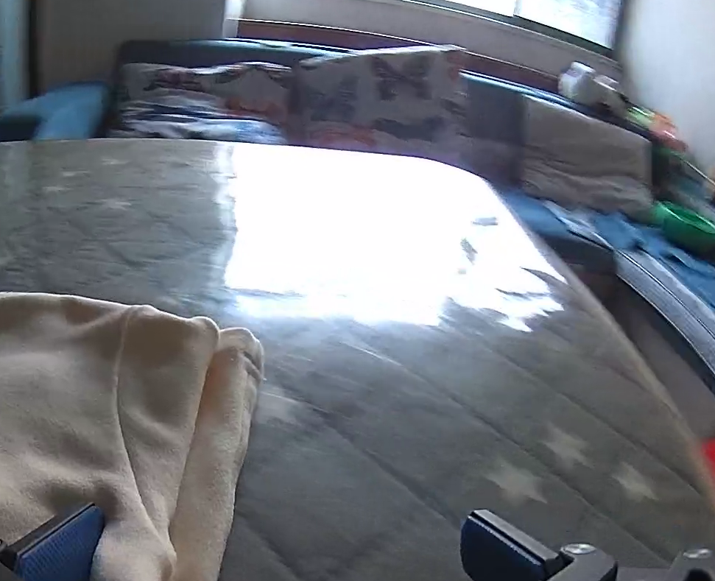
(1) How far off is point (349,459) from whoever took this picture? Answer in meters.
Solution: Looks like 0.200 m.
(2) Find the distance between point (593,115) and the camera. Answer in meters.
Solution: Its depth is about 2.096 m.
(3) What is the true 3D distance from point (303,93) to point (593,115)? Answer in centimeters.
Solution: My estimate is 119.9 cm.
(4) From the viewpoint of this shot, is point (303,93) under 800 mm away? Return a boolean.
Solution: False
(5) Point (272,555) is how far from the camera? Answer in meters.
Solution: It's 0.157 m away.
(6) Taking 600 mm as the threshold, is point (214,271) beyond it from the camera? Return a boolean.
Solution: False
